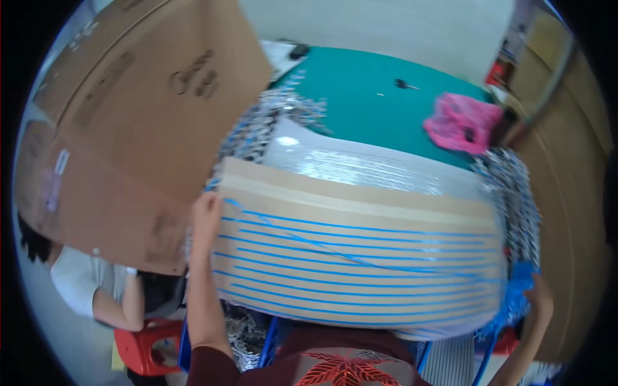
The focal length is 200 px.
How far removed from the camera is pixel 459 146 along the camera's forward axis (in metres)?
0.542

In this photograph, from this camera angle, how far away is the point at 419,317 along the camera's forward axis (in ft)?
1.157

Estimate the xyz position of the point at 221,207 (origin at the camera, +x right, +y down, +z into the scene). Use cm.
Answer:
(-21.0, 2.4, 41.8)

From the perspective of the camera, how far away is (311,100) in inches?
25.88

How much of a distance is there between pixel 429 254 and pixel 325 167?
0.360 metres

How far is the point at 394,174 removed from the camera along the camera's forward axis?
1.770ft

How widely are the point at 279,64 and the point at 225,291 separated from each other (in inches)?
36.83

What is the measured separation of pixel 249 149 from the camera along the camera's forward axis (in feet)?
1.693

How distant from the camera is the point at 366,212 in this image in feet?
1.646

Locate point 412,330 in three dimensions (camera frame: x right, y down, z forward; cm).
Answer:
(24.5, 33.3, 36.7)

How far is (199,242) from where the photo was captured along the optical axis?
0.319 m

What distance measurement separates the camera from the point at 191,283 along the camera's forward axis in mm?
296

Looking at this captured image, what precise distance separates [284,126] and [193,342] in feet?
1.973

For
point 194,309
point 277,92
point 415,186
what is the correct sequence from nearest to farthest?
point 194,309
point 415,186
point 277,92

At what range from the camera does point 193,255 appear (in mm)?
308

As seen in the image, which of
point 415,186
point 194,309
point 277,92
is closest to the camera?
point 194,309

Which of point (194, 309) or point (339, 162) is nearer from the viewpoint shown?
point (194, 309)

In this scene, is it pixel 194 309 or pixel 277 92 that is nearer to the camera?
pixel 194 309

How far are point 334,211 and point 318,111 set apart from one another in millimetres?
351

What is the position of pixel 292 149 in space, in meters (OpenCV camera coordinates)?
(-0.061, -0.136, 0.553)

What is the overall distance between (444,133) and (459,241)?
14.63 inches

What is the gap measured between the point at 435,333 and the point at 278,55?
4.278 ft
